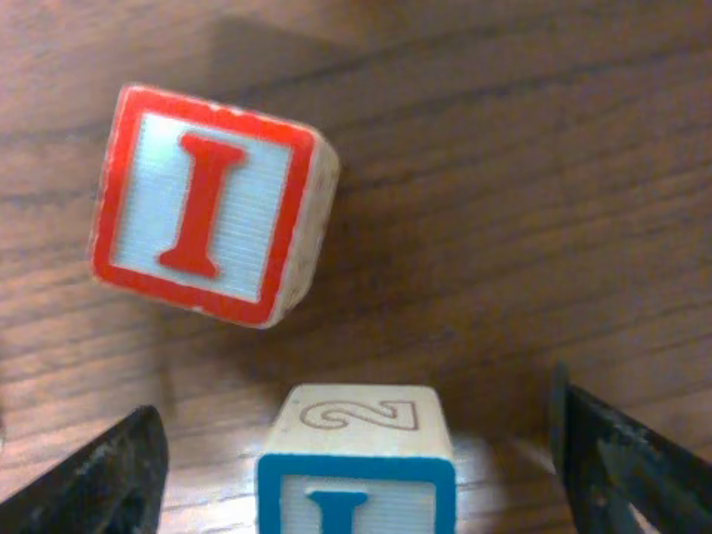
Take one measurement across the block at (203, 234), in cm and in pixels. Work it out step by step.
True span ≈ 2.9 cm
Edge pixels: (184, 308), (236, 108)
Apparent span = √((236 - 184)² + (308 - 108)²) = 207 px
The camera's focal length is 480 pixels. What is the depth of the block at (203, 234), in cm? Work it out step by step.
Depth = focal length × true span / apparent span = 480 × 2.9 / 207 = 6.7 cm
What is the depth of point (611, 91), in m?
0.09
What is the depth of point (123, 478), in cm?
7.3
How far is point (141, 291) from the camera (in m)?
0.07
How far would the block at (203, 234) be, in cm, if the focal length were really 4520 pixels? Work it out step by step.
Depth = focal length × true span / apparent span = 4520 × 2.9 / 207 = 63.3 cm
